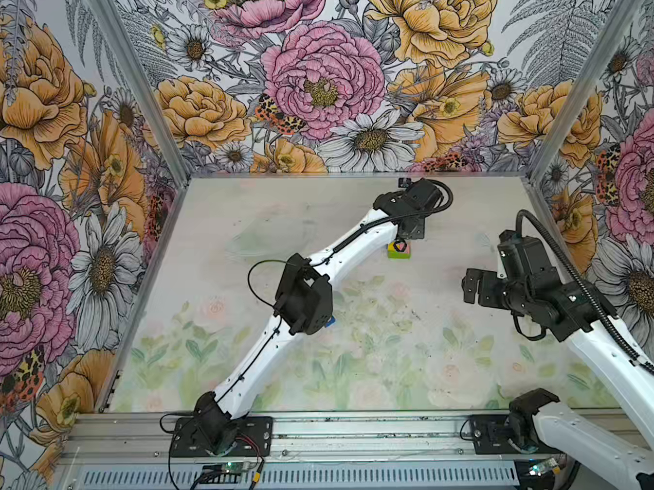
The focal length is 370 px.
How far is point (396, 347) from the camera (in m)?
0.874
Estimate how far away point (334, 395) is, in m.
0.809
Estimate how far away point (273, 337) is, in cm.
64.8
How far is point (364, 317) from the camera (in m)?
0.935
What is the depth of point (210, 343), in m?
0.882
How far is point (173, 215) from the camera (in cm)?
119.6
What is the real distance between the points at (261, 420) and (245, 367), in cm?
20.3
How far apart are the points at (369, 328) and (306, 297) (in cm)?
31.6
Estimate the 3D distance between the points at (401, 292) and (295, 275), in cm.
43.0
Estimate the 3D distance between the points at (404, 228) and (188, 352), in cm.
58.2
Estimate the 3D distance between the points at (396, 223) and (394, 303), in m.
0.336
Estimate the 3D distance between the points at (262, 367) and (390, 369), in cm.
33.1
